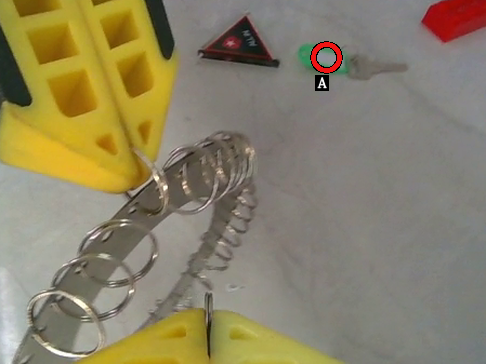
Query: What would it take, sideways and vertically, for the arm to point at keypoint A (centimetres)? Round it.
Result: 10 cm right / 0 cm up
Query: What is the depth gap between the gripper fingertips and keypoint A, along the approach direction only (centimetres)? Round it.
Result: 30 cm
